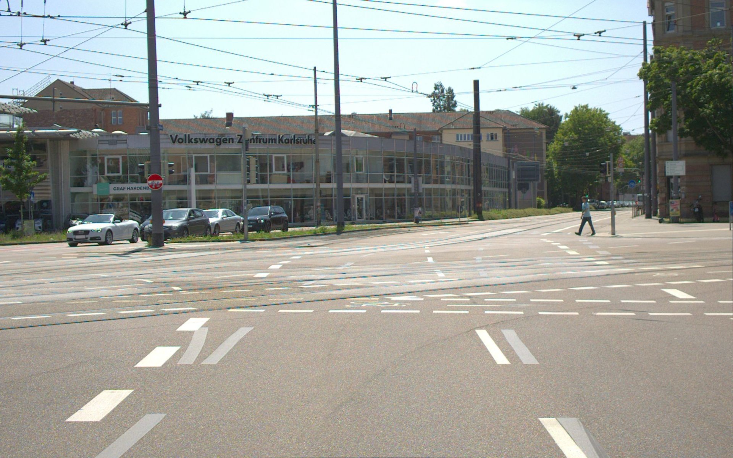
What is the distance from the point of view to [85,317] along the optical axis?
16743 millimetres

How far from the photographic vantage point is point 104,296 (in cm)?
2073

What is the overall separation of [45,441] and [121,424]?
759mm

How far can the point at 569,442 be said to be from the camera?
8.60 m

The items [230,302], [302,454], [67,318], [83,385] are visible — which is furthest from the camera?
[230,302]

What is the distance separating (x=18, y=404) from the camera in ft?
33.4

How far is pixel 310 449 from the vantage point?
330 inches

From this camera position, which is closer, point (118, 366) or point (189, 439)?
point (189, 439)

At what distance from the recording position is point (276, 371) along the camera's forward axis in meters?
12.0

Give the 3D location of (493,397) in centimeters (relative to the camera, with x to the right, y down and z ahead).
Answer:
(103, 137, 1043)

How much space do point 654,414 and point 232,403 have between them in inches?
127

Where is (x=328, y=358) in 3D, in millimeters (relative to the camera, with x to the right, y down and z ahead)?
(-350, 1308, 12887)

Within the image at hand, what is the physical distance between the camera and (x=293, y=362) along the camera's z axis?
493 inches

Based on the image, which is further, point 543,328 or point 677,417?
point 543,328

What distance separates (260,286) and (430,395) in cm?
1208

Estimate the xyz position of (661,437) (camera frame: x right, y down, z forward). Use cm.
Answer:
(199, 142, 874)

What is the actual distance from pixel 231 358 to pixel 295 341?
1437 mm

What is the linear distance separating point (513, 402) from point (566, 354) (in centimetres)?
310

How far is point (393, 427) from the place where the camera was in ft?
30.1

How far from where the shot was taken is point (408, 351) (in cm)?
1336

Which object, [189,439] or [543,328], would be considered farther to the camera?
[543,328]

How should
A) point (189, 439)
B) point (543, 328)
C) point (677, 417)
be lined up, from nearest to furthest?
point (189, 439) < point (677, 417) < point (543, 328)

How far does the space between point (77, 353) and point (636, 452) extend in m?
6.78
